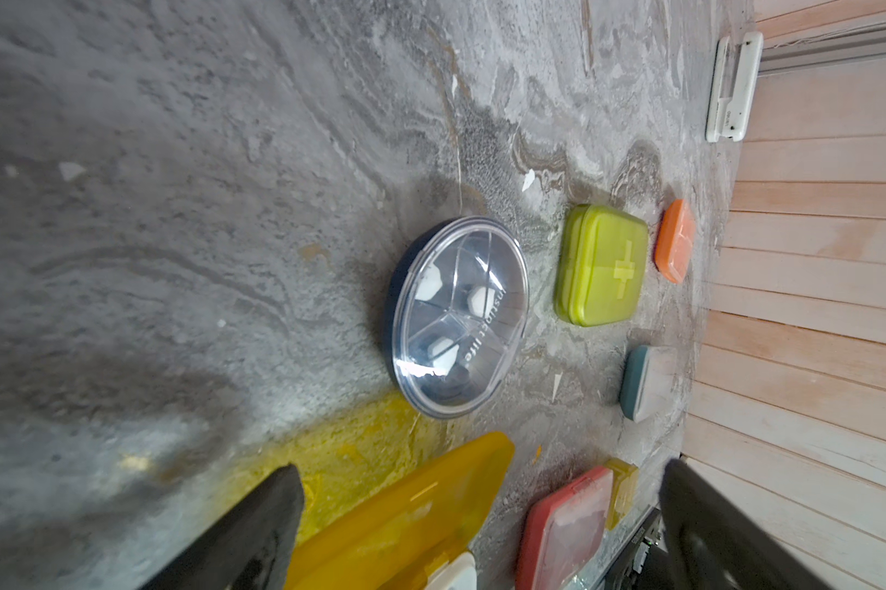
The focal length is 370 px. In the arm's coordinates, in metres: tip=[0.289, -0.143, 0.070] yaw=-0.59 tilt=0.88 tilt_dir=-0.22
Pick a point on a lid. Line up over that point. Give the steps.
Lid: pixel (406, 518)
Going straight down, the gripper lands at: (360, 399)
Error right in the image ≈ 0.013 m
Error up in the image ≈ -0.052 m
Image right, in the arm's axes = (cos(yaw), sin(yaw)) = (cos(-0.59), sin(-0.59)) = (0.831, -0.556)
Image up, in the arm's axes = (-sin(yaw), cos(yaw)) = (0.556, 0.831)
Move = error right × image right + error up × image up = 0.013 × (0.831, -0.556) + (-0.052) × (0.556, 0.831) = (-0.018, -0.050) m
Target = tip + move = (0.289, -0.143) + (-0.018, -0.050) = (0.271, -0.193) m
Distance to move = √((-0.018)² + (-0.050)²) = 0.053 m
Already lined up (within 0.02 m)? 0.053 ≥ 0.02, so no
